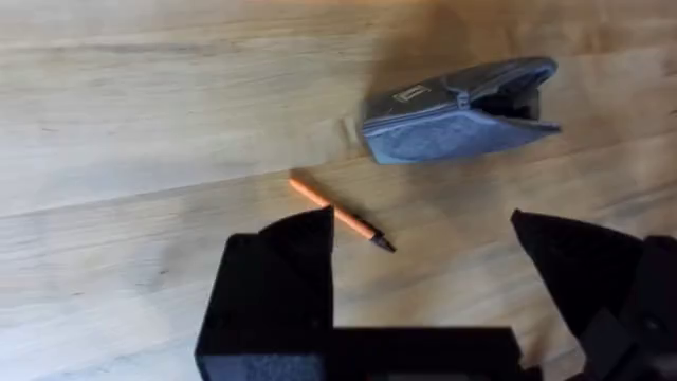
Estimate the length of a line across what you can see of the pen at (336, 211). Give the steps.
Real size ≈ 14.5 cm
Edge pixels: (288, 181), (394, 248)
Size in the image = √((394 - 288)² + (248 - 181)²) = 125 px
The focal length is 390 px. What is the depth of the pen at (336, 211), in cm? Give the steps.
Distance from the camera = focal length × real size / size in the image = 390 × 14.5 / 125 = 45.2 cm
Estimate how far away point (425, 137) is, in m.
0.397
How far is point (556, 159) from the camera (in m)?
0.551
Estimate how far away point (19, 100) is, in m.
0.323
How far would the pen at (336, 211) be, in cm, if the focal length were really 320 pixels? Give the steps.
Distance from the camera = focal length × real size / size in the image = 320 × 14.5 / 125 = 37.1 cm
